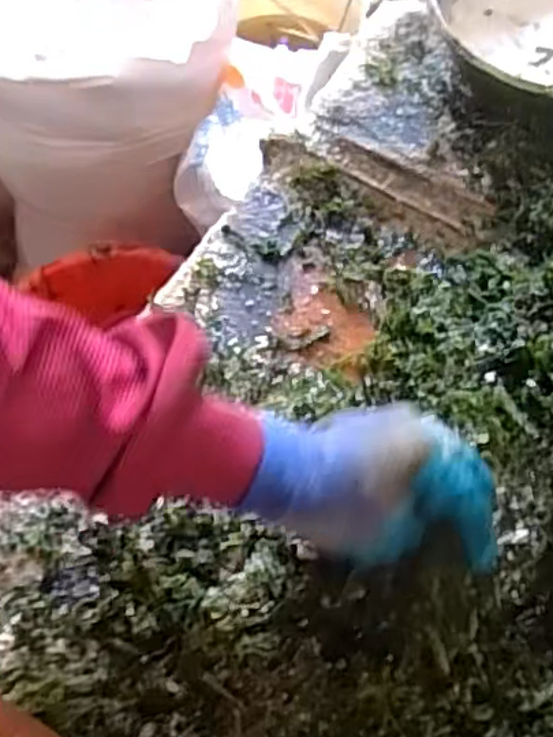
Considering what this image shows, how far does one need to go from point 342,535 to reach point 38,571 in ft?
0.63

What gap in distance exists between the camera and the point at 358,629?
0.44 meters

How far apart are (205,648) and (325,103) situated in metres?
0.43

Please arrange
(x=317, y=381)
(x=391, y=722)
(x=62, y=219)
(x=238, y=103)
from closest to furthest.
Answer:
(x=391, y=722) → (x=317, y=381) → (x=238, y=103) → (x=62, y=219)

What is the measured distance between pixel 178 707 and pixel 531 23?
0.61 m

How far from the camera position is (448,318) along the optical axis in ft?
1.82

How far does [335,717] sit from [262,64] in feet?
3.54

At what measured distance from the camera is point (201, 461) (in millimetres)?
391

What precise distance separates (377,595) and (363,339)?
191 mm

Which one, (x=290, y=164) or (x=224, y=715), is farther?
(x=290, y=164)

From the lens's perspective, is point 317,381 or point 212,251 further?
point 212,251

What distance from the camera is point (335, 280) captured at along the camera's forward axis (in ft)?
1.94

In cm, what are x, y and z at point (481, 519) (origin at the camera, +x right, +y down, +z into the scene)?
(11.0, 8.1, 42.8)

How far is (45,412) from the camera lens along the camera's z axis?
359 mm

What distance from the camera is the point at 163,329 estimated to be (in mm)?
396

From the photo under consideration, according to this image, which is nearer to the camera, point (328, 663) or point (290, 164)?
point (328, 663)

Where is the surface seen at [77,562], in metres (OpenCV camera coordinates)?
(-0.117, 0.114, 0.488)

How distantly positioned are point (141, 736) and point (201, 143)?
2.486 ft

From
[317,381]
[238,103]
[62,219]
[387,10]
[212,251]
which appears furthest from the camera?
[62,219]

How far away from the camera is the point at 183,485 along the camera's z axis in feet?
1.29

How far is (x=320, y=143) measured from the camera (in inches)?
25.02

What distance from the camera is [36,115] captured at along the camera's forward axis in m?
1.06

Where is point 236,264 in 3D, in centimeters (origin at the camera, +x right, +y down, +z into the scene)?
(-2.9, -7.8, 59.4)
